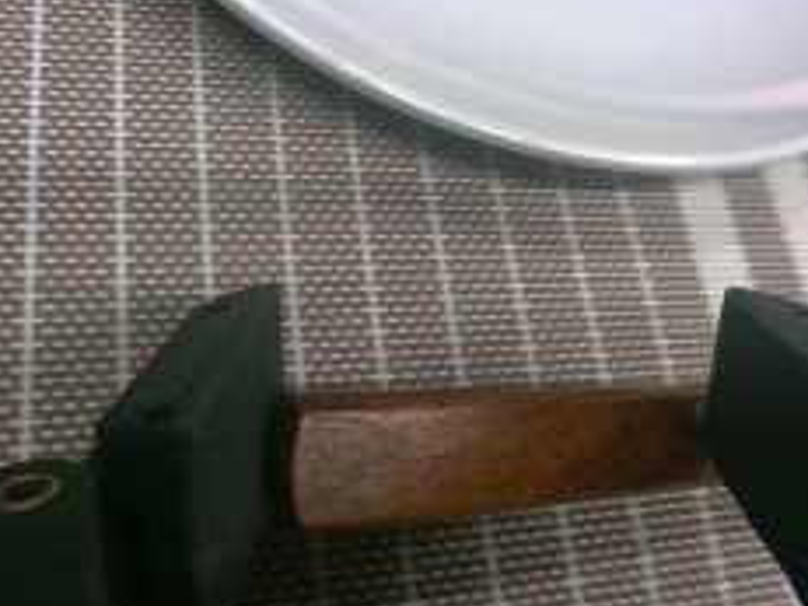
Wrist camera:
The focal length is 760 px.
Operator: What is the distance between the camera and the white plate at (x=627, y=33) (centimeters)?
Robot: about 16 cm
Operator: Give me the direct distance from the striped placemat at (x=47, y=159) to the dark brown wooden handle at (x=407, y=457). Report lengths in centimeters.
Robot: about 7 cm
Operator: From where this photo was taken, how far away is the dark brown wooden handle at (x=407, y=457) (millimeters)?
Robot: about 100 mm
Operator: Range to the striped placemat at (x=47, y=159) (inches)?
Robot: about 5 in
